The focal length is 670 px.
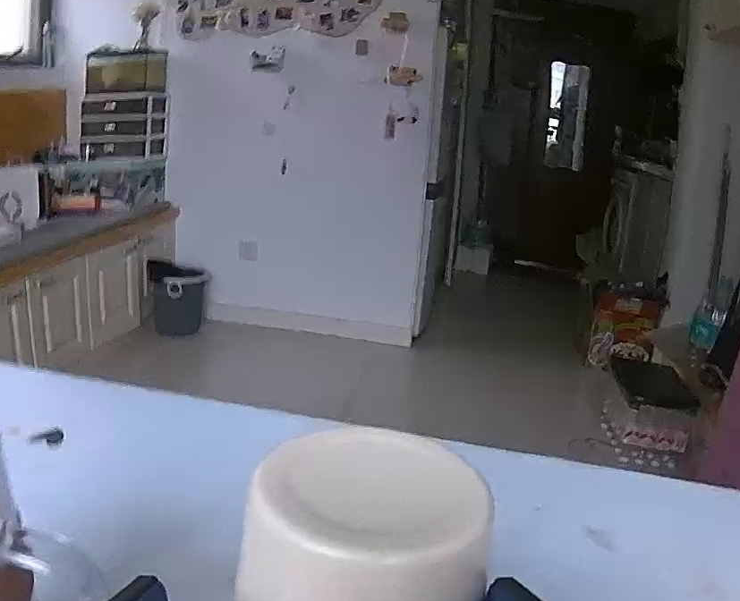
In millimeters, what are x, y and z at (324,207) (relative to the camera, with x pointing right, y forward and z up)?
(-183, 2729, 387)

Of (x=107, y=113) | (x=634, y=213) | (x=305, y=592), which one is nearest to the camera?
(x=305, y=592)

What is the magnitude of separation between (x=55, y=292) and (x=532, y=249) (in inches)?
120.74

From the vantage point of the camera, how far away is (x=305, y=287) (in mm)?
2831

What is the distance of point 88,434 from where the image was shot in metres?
0.437

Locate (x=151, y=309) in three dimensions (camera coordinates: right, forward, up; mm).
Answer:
(-910, 2707, -21)

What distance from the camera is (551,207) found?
4.197 meters

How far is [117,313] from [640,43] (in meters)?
3.458

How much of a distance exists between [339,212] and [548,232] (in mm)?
1982

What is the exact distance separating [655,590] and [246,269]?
2.642 m

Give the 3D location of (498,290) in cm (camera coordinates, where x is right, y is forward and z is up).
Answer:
(71.7, 369.9, 6.9)

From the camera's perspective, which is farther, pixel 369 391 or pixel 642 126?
pixel 642 126

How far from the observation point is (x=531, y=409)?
2.261 metres

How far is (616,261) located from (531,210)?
827 mm

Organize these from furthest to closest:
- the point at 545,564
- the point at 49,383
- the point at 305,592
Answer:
1. the point at 49,383
2. the point at 545,564
3. the point at 305,592

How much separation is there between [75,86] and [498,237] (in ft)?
8.877

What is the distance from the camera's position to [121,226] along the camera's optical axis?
241.9 cm

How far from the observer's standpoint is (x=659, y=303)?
2.601m

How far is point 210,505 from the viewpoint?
371 millimetres

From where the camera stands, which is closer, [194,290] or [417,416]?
[417,416]

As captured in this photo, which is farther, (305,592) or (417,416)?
(417,416)

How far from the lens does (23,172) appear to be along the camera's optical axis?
2.238 meters

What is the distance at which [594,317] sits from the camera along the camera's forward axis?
2689 mm
